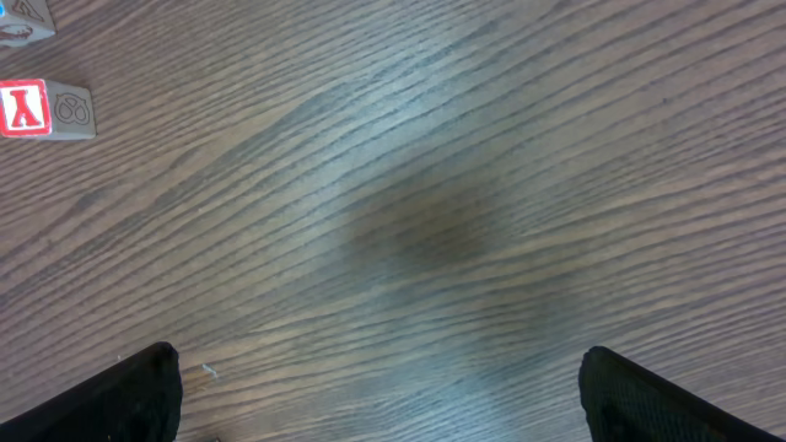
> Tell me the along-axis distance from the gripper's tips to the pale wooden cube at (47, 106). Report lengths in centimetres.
About 14.8 cm
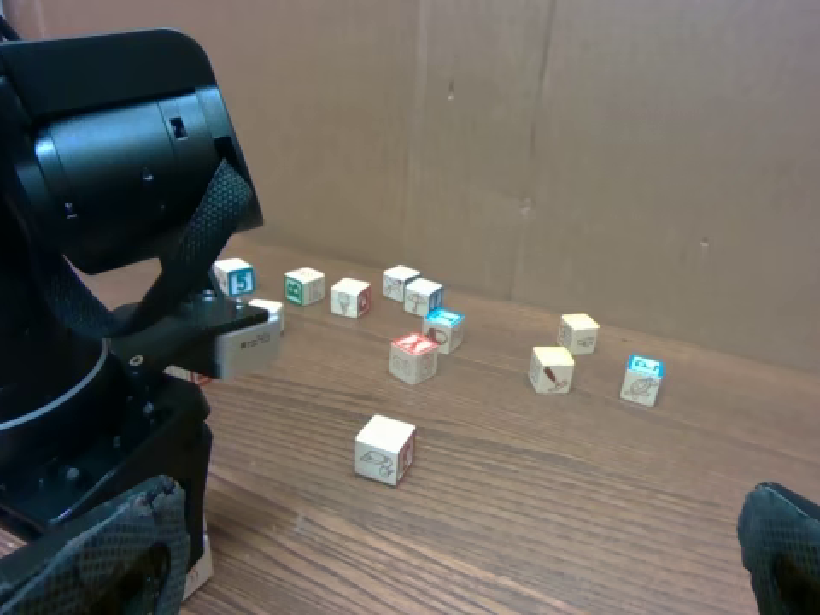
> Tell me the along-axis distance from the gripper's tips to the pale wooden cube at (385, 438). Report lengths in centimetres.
About 21.8 cm
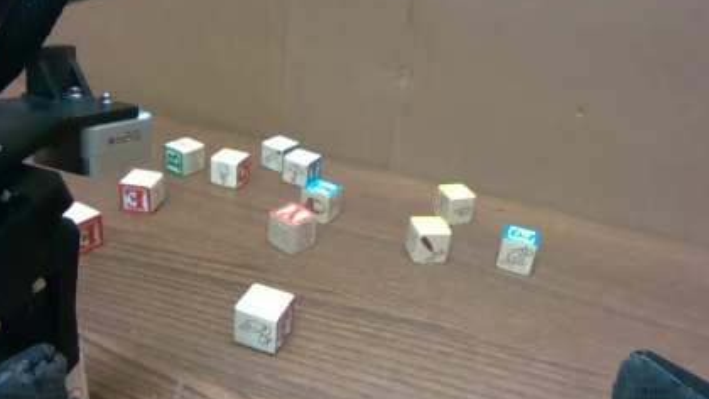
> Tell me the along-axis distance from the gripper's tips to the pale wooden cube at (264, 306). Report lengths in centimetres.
About 21.8 cm
